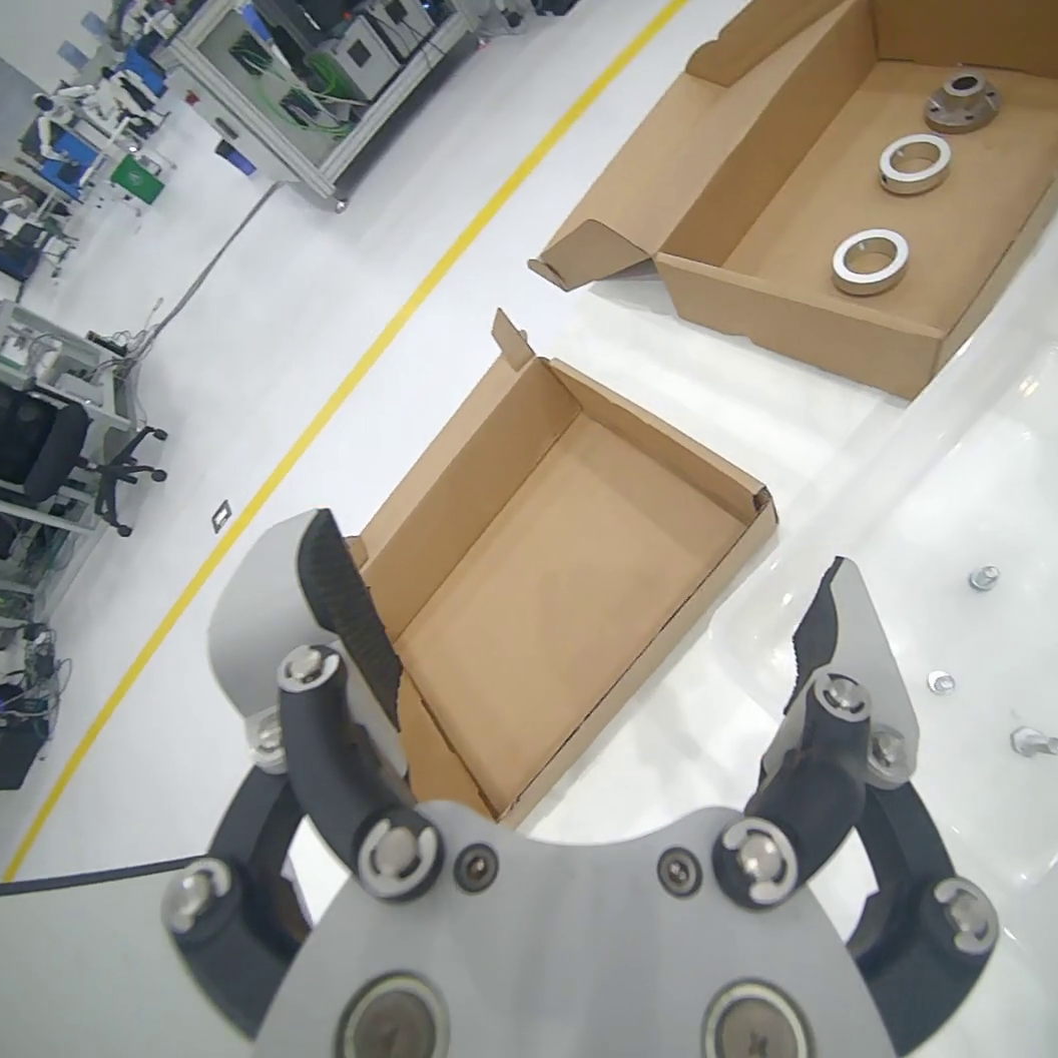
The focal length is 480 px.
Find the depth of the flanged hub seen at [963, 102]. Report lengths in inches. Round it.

13 in

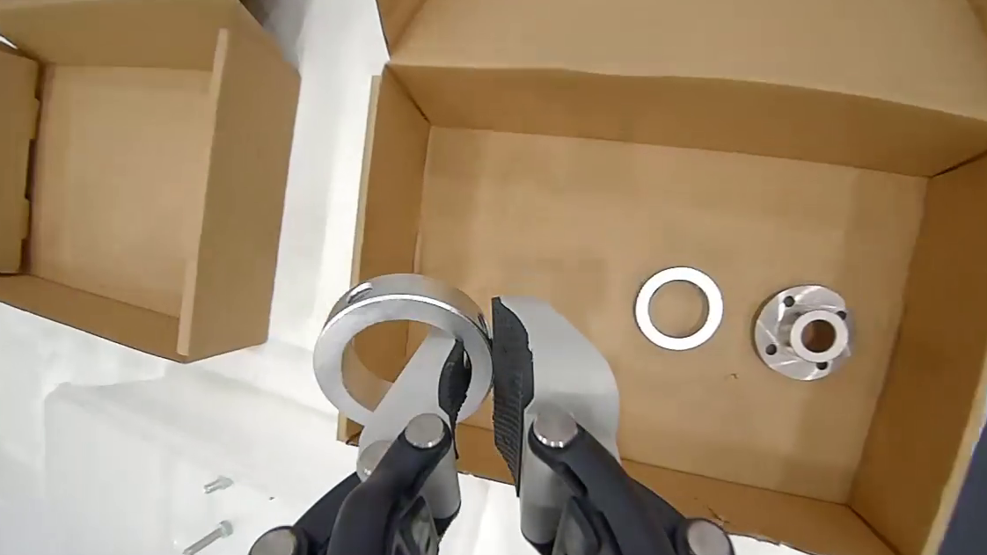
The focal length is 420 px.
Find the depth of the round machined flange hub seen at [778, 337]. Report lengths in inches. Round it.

10 in

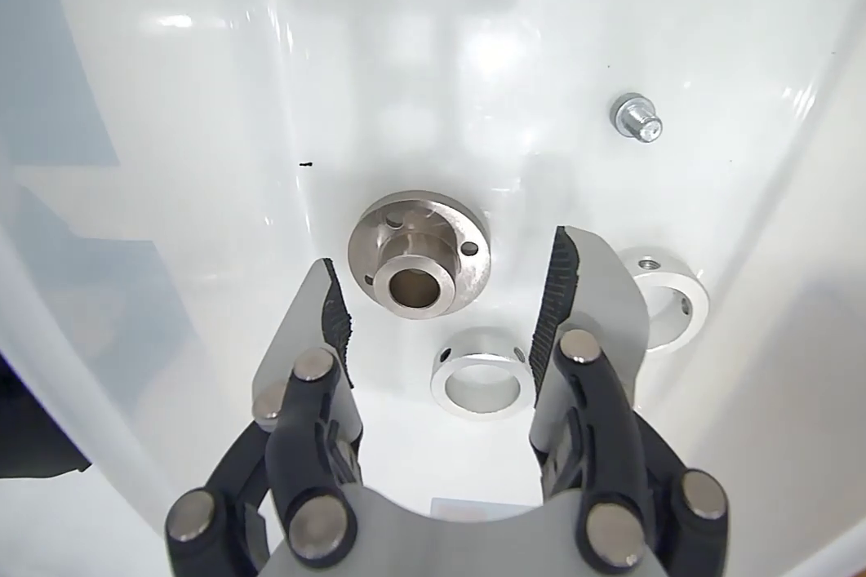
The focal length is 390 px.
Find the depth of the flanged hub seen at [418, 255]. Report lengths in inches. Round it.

5 in

